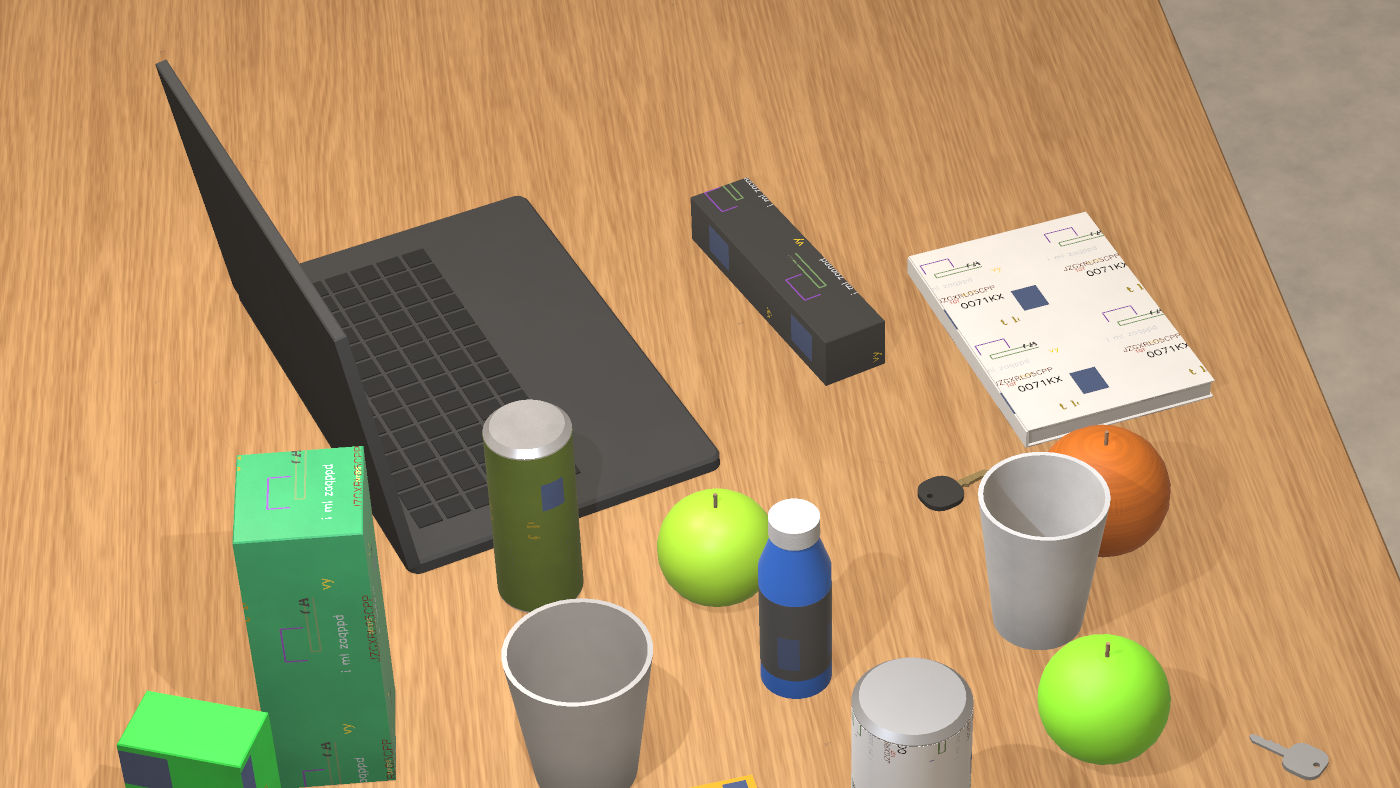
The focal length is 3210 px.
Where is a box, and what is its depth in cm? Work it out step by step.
Position in the image: (788, 281)
Edges: (756, 309), (819, 252)
Span in pixels = √((819 - 756)² + (309 - 252)²) = 85 px
Real span ≈ 5.7 cm
Distance from the camera = focal length × real span / span in pixels = 3210 × 5.7 / 85 = 215.3 cm
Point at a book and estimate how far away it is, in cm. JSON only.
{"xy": [1058, 328], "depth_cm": 213.3}
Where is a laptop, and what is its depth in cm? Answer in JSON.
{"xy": [446, 354], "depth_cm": 213.4}
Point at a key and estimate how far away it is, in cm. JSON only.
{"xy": [1297, 757], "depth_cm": 184.9}
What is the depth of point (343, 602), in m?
1.765
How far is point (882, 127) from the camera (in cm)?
233.7
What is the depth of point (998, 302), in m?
2.156
